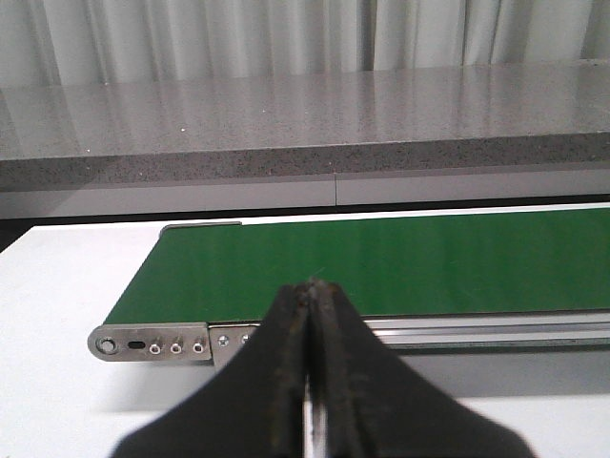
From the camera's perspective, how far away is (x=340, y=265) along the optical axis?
0.374 m

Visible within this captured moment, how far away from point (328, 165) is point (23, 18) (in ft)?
3.040

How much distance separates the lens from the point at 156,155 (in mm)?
592

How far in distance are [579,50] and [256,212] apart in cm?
95.2

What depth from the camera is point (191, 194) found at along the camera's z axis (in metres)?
0.625

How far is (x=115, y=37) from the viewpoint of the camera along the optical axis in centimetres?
110.2

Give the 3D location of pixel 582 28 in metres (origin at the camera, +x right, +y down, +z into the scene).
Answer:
(0.650, -0.421, 1.105)

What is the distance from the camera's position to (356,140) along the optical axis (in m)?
0.596

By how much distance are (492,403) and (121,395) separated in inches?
10.55

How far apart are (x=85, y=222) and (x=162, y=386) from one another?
1.204ft

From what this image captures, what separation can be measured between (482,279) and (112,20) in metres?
1.058

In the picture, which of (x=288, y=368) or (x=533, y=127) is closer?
(x=288, y=368)

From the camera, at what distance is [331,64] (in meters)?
1.163

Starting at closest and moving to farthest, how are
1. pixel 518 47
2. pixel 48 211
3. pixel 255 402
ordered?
pixel 255 402 → pixel 48 211 → pixel 518 47

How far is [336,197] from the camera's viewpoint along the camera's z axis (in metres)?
0.626

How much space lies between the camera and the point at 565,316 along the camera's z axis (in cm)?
30.3

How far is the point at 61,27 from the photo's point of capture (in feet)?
3.562

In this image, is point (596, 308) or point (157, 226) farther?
point (157, 226)

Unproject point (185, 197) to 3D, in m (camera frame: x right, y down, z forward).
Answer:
(-0.162, -0.013, 0.628)

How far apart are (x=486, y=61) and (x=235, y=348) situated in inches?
41.68

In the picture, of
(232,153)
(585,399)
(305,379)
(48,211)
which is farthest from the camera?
(48,211)

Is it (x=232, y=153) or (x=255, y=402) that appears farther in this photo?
(x=232, y=153)

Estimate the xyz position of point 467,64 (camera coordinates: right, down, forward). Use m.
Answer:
(0.393, -0.349, 1.145)
